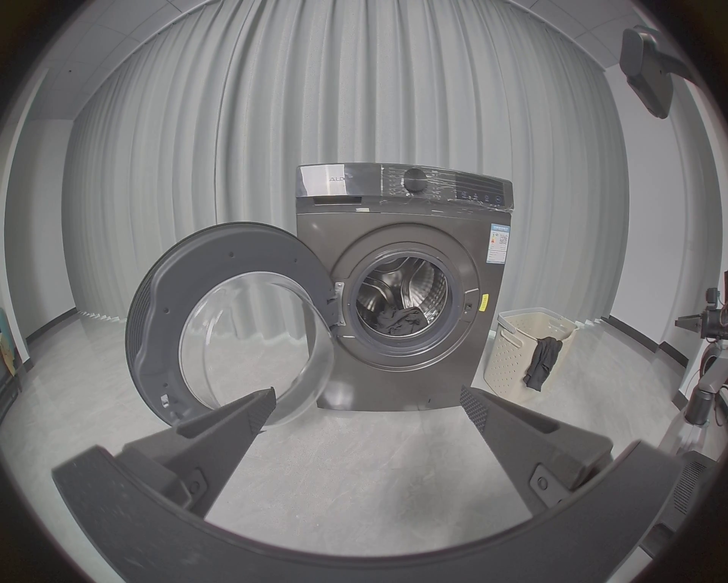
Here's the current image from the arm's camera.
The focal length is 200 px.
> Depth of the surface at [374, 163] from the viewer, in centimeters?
43.5 centimeters
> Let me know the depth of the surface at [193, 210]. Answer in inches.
34.7 inches
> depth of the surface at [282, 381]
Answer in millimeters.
417 millimeters
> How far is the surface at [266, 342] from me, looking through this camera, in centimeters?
36.8 centimeters
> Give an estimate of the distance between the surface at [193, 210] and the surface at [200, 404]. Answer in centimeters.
116.1 centimeters
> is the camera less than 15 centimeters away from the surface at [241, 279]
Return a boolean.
false
